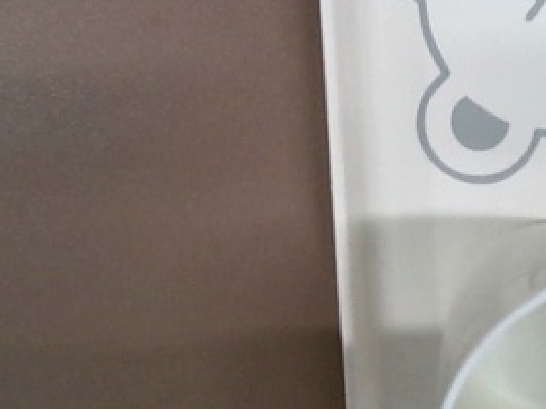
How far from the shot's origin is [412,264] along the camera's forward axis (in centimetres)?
21.7

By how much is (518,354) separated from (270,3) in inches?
4.66

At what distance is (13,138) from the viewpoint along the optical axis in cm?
22.5

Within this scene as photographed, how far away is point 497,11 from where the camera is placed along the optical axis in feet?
0.670

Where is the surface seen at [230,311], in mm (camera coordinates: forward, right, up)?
(226, -11, -30)

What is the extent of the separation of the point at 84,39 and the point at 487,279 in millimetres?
126

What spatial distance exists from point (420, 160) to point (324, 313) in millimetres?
51

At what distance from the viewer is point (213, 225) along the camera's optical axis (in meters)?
0.222

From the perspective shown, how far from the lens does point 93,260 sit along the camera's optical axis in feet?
0.748

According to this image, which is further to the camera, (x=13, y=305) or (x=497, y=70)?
(x=13, y=305)

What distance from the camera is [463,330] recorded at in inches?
7.79

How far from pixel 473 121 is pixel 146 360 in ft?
0.373

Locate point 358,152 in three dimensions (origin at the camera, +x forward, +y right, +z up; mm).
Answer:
(214, 24, 14)

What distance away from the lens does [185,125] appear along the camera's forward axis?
219mm

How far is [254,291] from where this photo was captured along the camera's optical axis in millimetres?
224

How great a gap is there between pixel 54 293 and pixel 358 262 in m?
0.086

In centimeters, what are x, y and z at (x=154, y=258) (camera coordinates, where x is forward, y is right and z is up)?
(22.6, -3.2, -1.5)

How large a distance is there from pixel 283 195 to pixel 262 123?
2.0 centimetres

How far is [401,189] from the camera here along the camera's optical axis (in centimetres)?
21.5
